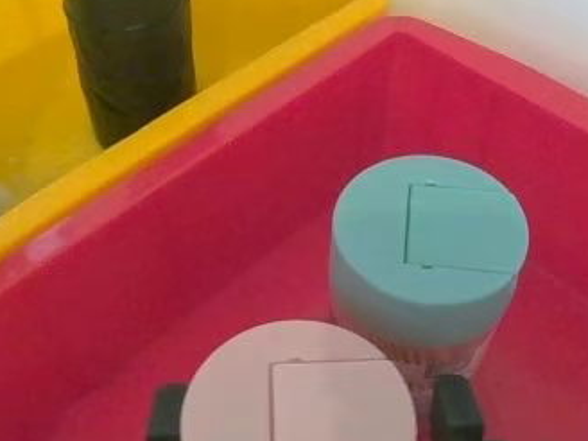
how far away is the spot at pixel (416,52) from the camera in this shot 25.3 centimeters or so.
how far away is the blue-grey lid seen at (429,228) from the camera in this shot 16.8 centimeters or so.
how far away is the pink-lidded jar seen at (300,425) from the camera in this shot 14.3 centimeters or so.
how far away is the spot at pixel (79,398) from the camera in this shot 23.1 centimeters or so.
